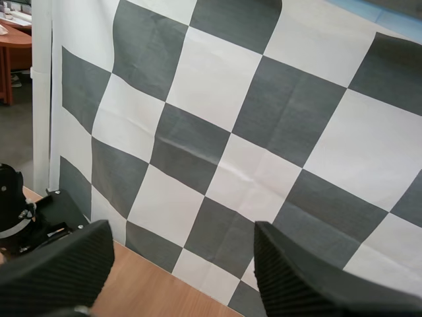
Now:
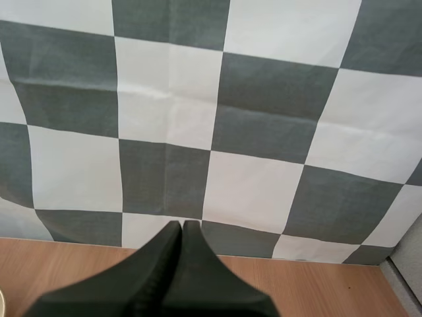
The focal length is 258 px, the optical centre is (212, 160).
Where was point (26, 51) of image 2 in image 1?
[172, 123]
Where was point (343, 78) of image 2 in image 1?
[391, 220]
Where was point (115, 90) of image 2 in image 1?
[216, 164]
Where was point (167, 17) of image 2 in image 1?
[271, 135]
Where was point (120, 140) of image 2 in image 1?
[205, 197]
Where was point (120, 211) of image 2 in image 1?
[182, 246]
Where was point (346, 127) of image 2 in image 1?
[386, 257]
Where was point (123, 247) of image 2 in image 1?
[172, 274]
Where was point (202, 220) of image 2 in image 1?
[240, 280]
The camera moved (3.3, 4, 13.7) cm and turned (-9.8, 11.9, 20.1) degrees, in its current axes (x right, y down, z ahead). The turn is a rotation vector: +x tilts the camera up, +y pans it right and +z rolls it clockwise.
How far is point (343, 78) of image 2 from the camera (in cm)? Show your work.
Same point in image 1: (391, 220)
Lens distortion: small
Corrected for the turn = (391, 220) rotated by (9.8, -11.9, -20.1) degrees = (322, 123)
Shift in y = 123 − 78 = 45 px
Pixels from centre = 123 − 160 = -37 px
Depth = (focal length × move down − pixels from centre × move ahead) ÷ shift = (258 × 4 − (-37) × 13.7) ÷ 45 = (1032 − (-506.9)) ÷ 45 = 1538.9 ÷ 45 = 34.2 cm
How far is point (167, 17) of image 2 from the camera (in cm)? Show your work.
Same point in image 1: (271, 135)
Lens distortion: small
Corrected for the turn = (271, 135) rotated by (9.8, -11.9, -20.1) degrees = (198, 81)
Shift in y = 81 − 17 = 64 px
Pixels from centre = 81 − 160 = -79 px
Depth = (focal length × move down − pixels from centre × move ahead) ÷ shift = (258 × 4 − (-79) × 13.7) ÷ 64 = (1032 − (-1082.3)) ÷ 64 = 2114.3 ÷ 64 = 33.0 cm
